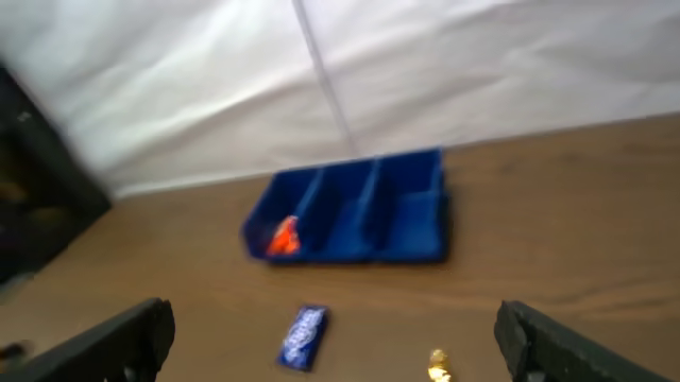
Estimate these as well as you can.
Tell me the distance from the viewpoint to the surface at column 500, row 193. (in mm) Around 512 mm.
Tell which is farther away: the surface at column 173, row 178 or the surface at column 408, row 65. My answer is the surface at column 173, row 178.
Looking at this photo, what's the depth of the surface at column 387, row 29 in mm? The depth is 544 mm.
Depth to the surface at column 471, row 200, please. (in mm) Depth: 525 mm.
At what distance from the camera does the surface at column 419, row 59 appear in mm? Close to 561 mm.
